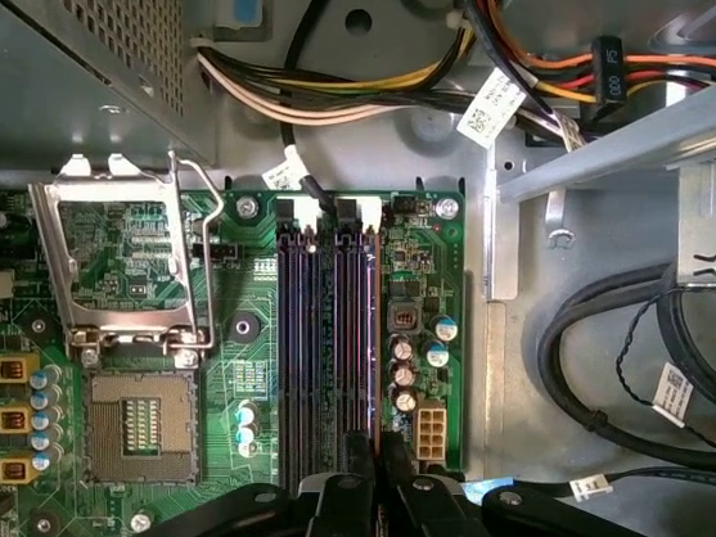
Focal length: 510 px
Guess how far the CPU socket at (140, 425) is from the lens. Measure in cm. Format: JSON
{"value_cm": 18.0}
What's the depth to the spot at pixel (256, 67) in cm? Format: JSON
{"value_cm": 17.2}
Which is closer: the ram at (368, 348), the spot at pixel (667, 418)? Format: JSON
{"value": "ram at (368, 348)"}
